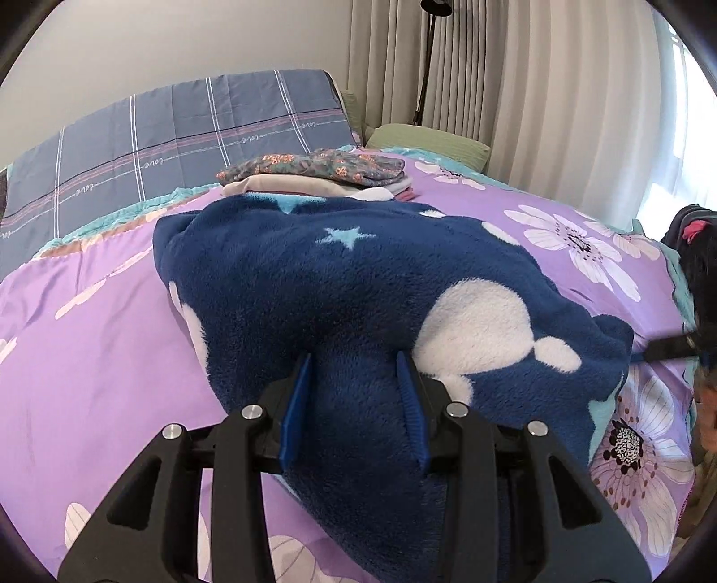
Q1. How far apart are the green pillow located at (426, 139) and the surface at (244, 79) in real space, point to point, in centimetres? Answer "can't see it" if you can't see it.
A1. Around 79.0 cm

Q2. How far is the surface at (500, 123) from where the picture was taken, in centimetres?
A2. Around 86.0 cm

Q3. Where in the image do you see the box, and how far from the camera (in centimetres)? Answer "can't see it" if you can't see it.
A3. can't see it

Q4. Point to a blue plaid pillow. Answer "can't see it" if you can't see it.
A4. (179, 139)

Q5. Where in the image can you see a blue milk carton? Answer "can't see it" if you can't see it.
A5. can't see it

